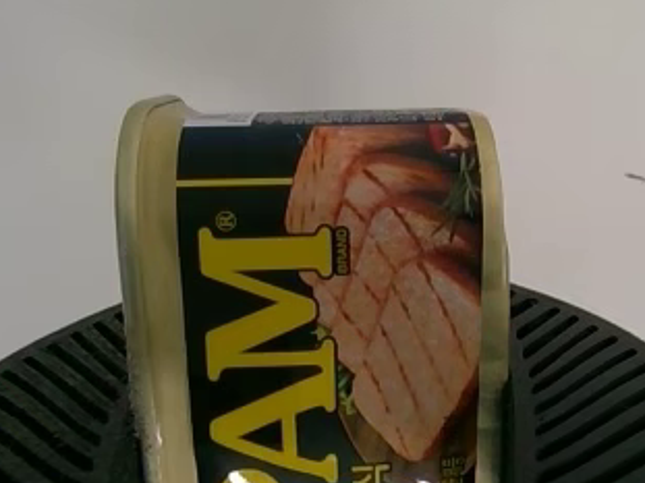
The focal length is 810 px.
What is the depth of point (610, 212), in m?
0.318
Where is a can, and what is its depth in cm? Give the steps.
Location: (316, 256)
Edge pixels: (137, 417), (503, 388)
Span in pixels = √((503 - 137)² + (417 - 388)²) = 367 px
True span ≈ 4.7 cm
Distance from the camera = focal length · true span / span in pixels = 810 · 4.7 / 367 = 10.4 cm
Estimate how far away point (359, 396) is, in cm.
10.4
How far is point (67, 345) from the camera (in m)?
0.113
